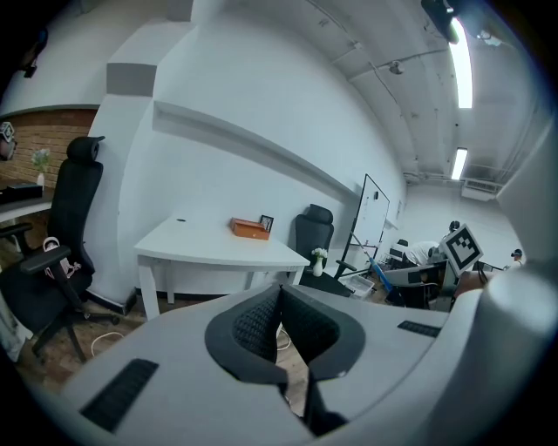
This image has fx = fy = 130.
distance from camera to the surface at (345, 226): 190.0cm
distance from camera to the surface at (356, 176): 154.7cm
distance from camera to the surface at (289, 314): 9.0cm
